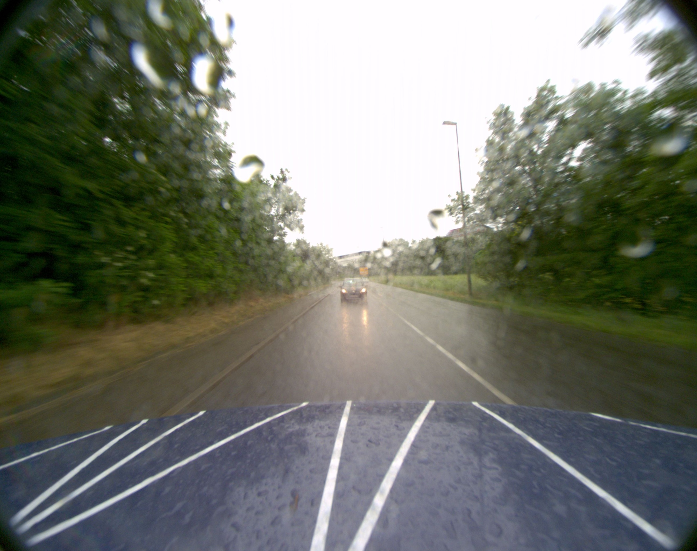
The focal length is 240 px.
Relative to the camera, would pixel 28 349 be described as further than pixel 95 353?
No

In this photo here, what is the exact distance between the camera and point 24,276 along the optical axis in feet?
16.7

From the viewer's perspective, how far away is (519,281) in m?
13.3

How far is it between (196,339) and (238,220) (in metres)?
6.11

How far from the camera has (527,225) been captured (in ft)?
39.3

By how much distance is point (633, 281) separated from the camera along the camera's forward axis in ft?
21.4

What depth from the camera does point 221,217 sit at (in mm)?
9954

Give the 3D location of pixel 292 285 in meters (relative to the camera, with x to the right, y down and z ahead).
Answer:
(-5.03, 0.67, 21.53)

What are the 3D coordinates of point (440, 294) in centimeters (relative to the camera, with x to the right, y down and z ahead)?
(626, 110, 1684)

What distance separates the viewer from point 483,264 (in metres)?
13.1

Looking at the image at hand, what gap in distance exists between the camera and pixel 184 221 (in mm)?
7979

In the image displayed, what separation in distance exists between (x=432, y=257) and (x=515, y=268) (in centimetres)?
4870

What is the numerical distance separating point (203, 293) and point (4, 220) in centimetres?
445

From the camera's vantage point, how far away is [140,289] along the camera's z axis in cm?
639

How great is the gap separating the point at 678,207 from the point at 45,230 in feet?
49.9

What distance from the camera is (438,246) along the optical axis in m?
59.0

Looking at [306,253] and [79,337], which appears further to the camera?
[306,253]

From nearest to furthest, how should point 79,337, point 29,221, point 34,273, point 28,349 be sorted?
point 28,349, point 29,221, point 79,337, point 34,273

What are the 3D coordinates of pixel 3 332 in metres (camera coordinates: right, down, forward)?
(-5.40, 0.85, 3.82)

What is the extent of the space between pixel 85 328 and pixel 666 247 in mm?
14961

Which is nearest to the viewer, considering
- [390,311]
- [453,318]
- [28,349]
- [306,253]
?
[28,349]

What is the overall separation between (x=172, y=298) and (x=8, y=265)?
2972 mm

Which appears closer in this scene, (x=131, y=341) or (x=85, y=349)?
(x=85, y=349)
